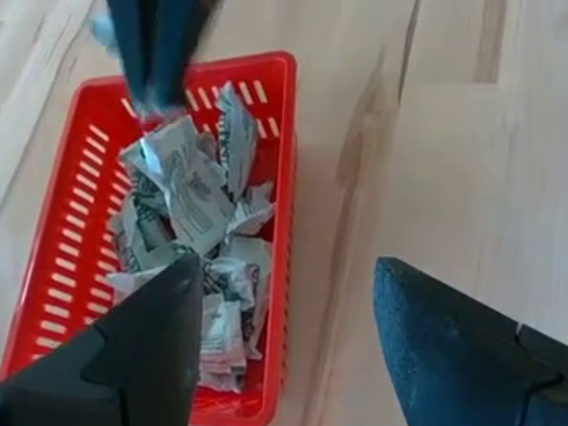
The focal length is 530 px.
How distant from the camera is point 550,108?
24.7cm

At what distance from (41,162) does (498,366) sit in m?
0.310

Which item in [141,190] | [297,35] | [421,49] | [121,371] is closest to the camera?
[121,371]

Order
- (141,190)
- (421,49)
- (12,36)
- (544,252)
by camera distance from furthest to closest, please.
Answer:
(12,36) > (421,49) > (141,190) > (544,252)

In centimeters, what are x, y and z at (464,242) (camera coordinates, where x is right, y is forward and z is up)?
(7.6, 23.4, -1.2)

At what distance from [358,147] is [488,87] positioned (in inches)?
2.67

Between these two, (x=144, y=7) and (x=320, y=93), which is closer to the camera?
(x=144, y=7)

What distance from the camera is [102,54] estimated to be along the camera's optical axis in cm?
34.1

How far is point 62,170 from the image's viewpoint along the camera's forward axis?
236 millimetres

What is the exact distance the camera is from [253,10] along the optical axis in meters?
0.320

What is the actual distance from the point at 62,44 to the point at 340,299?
26.7 centimetres

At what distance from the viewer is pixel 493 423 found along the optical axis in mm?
68

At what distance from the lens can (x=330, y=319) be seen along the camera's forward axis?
0.769 feet

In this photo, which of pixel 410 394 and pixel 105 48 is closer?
pixel 410 394

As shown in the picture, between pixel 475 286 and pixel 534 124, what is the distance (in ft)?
0.265

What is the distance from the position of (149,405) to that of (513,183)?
21.0cm

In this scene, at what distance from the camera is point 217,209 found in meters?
0.232

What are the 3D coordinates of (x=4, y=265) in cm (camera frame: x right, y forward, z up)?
(-16.1, 29.2, -3.0)

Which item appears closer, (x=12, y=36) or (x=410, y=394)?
(x=410, y=394)

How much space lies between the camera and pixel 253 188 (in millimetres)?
240

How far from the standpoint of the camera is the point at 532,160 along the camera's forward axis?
0.787 ft

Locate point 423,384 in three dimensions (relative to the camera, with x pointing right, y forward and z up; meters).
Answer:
(0.022, 0.087, -0.027)

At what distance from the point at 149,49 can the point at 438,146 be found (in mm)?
150
